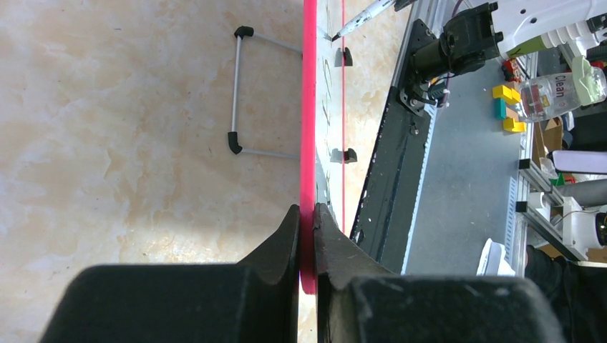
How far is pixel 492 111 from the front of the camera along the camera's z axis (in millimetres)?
773

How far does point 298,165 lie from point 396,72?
28.5 centimetres

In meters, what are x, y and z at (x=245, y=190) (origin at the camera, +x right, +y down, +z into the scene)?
(-0.073, 0.022, 0.358)

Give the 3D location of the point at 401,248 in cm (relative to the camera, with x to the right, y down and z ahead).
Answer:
(15.1, 12.6, 50.4)

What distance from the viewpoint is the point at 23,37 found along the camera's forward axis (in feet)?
0.838

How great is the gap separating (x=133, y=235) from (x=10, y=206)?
0.090 m

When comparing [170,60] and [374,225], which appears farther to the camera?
[374,225]

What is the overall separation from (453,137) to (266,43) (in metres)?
0.443

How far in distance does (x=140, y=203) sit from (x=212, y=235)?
7.8 centimetres

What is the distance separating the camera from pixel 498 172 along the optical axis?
0.753 m

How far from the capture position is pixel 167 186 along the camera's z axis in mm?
309

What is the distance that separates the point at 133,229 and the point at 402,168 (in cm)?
41.1

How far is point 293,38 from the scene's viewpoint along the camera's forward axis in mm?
425

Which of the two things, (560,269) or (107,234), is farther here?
(560,269)

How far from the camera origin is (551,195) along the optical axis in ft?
2.865

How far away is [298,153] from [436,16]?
49.7 centimetres

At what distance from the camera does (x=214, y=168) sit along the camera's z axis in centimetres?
33.9

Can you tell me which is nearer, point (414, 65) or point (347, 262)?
point (347, 262)

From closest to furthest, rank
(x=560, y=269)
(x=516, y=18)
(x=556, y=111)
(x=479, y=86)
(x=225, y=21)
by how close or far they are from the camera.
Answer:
(x=225, y=21)
(x=516, y=18)
(x=479, y=86)
(x=556, y=111)
(x=560, y=269)

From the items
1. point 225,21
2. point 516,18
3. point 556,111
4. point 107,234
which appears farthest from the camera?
point 556,111

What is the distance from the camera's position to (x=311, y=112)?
0.483ft

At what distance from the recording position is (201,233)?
1.059 feet

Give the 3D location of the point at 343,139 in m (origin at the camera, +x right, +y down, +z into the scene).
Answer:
(0.050, -0.046, 0.453)
